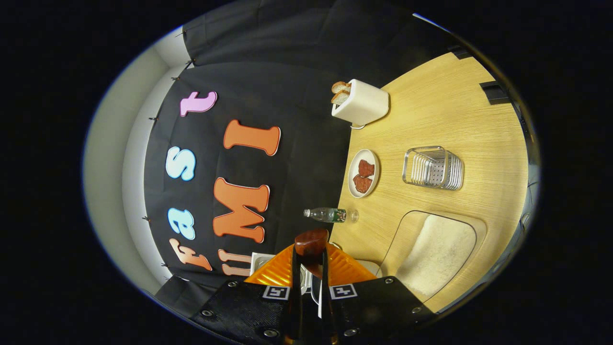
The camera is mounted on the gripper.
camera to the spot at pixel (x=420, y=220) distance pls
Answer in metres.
0.278 metres
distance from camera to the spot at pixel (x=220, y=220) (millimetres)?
711 millimetres
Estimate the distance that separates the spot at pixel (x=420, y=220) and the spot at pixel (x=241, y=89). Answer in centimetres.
99.8 centimetres
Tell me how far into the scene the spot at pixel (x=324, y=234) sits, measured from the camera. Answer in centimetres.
11.9 centimetres
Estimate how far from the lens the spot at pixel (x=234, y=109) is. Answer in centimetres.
68.0 centimetres
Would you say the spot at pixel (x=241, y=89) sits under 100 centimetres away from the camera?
yep
